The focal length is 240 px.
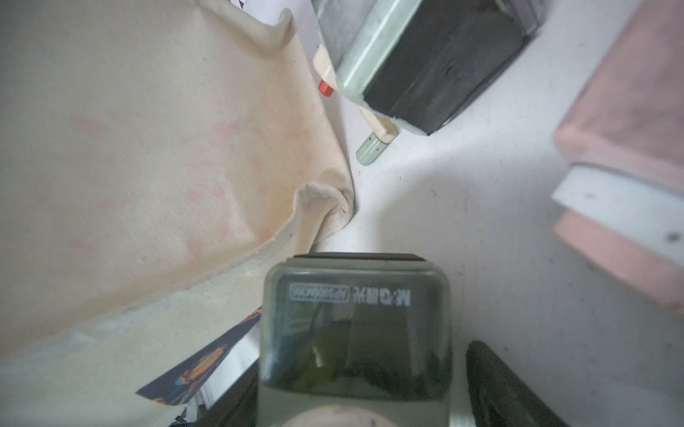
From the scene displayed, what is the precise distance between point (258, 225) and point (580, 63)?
0.142 metres

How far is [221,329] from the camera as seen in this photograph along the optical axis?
0.135 meters

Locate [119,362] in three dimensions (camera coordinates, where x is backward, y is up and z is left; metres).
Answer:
(-0.110, -0.063, 0.104)

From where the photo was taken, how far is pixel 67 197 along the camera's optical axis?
0.094 metres

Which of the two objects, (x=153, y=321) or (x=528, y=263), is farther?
(x=153, y=321)

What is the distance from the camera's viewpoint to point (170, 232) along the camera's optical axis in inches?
4.33

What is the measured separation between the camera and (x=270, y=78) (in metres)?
0.163

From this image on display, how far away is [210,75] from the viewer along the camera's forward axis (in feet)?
0.442

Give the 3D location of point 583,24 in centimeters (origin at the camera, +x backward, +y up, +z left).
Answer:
(-7.5, 5.6, -7.4)

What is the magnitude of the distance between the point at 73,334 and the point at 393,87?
13.9 centimetres

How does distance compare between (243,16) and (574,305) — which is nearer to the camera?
(574,305)

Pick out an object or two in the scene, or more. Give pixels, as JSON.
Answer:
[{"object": "sage green boxy plastic sharpener", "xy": [355, 333]}]

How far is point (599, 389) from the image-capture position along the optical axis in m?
0.067

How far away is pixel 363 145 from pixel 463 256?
77mm

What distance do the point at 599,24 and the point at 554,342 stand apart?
0.302 ft

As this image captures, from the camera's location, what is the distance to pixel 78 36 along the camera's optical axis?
0.106m

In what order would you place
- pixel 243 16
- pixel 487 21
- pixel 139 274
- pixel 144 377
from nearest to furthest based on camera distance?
1. pixel 487 21
2. pixel 139 274
3. pixel 144 377
4. pixel 243 16

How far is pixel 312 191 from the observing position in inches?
5.25
